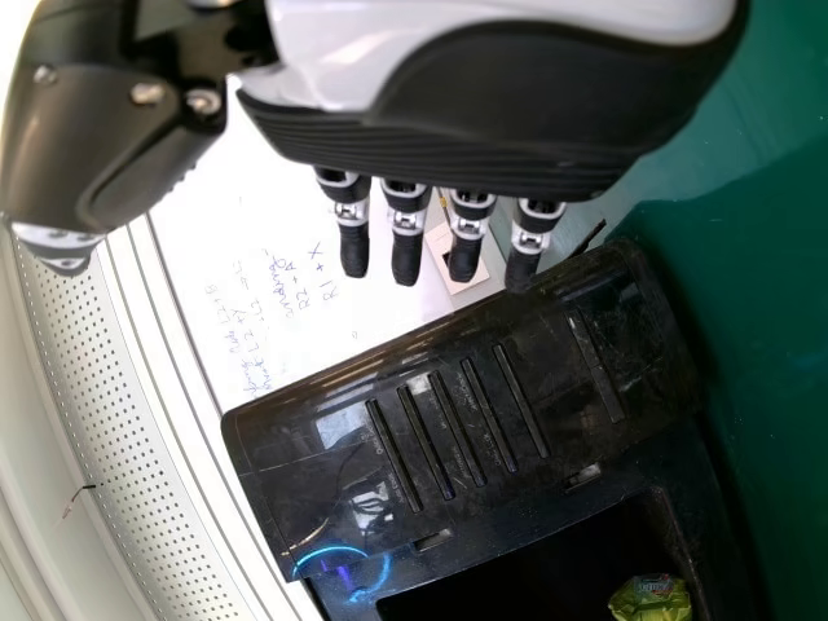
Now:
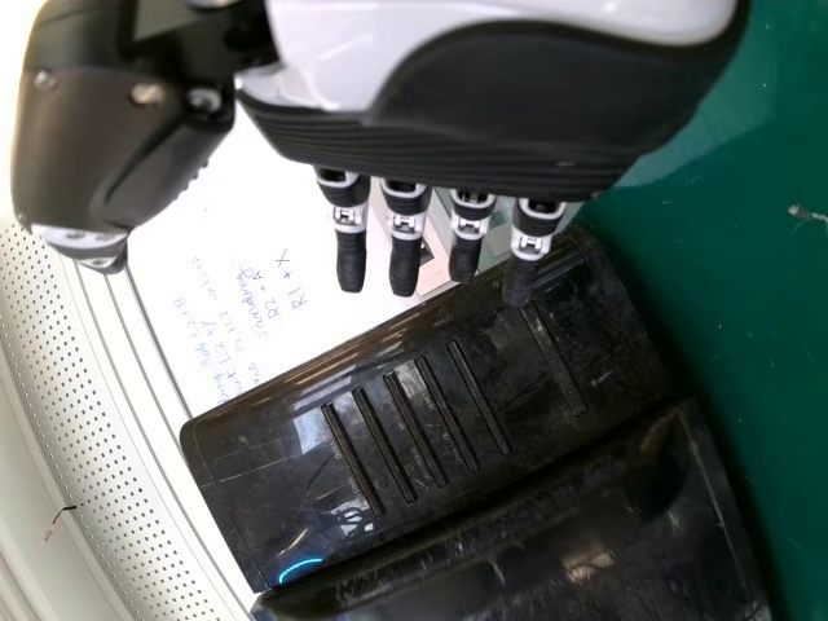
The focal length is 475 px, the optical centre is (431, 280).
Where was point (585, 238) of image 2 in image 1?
[631, 249]
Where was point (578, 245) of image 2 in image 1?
[624, 255]
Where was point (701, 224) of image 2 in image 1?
[748, 243]
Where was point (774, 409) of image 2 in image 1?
[805, 426]
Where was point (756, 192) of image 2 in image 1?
[805, 217]
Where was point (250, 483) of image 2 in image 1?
[289, 474]
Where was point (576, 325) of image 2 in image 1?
[619, 334]
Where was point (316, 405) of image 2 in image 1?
[361, 400]
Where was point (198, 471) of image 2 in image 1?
[238, 460]
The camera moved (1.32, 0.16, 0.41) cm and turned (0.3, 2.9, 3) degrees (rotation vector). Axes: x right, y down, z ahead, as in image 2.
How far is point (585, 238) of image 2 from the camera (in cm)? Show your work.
Same point in image 1: (631, 249)
Lens distortion: too large to triangulate
Estimated depth ≈ 25.1 cm
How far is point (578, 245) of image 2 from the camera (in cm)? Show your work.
Same point in image 1: (624, 255)
Lens distortion: too large to triangulate
Estimated depth ≈ 24.9 cm
